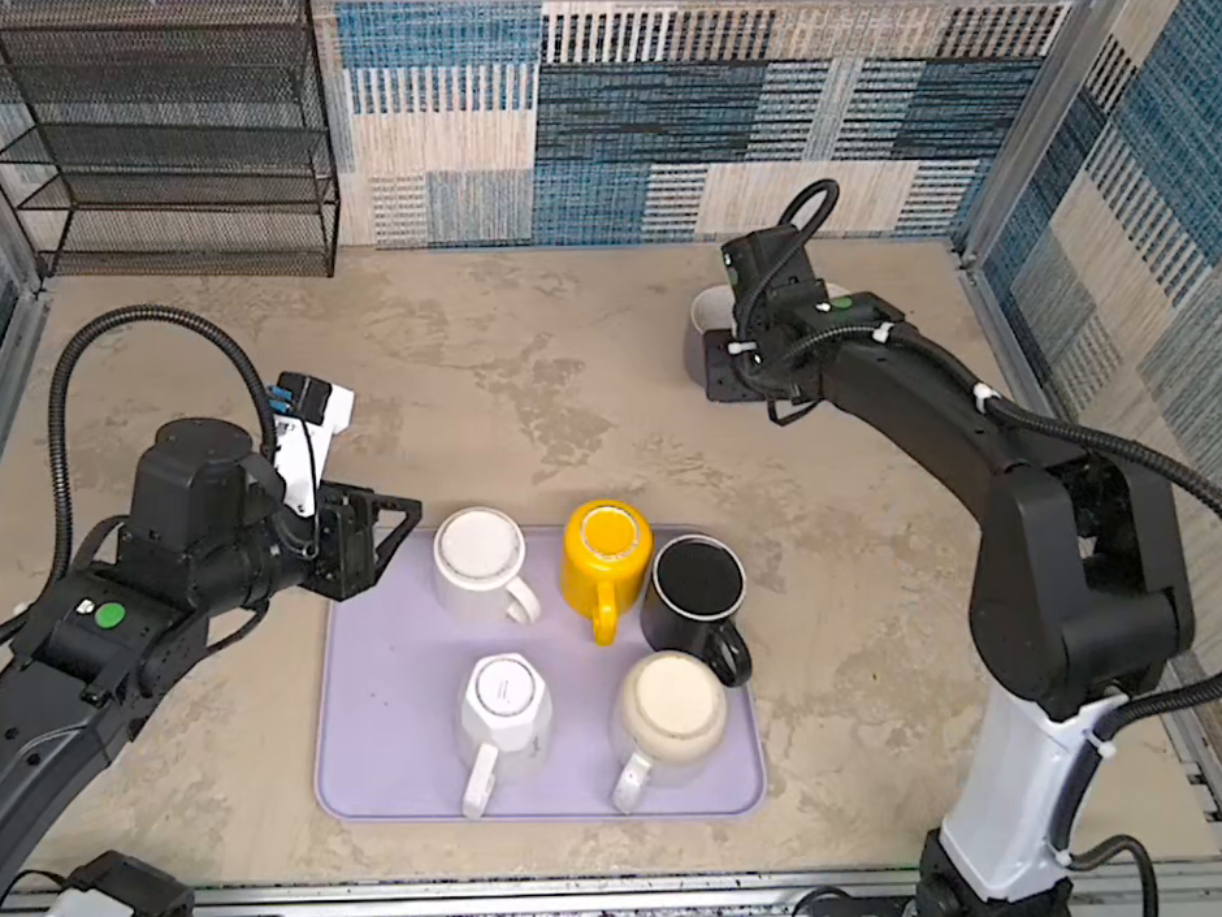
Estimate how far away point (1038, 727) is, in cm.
54.7
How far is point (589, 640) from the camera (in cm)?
89.4
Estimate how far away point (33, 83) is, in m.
1.07
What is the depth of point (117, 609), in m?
0.54
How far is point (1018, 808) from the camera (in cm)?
59.2
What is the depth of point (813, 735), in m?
0.86
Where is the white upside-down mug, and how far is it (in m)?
(477, 556), 0.886 m
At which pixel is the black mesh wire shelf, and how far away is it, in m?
(133, 128), 1.126 m
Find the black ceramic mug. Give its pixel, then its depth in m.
(697, 582), 0.848 m
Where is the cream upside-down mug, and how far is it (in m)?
(672, 705), 0.788 m
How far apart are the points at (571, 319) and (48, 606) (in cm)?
74.9
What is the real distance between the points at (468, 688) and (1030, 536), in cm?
42.9
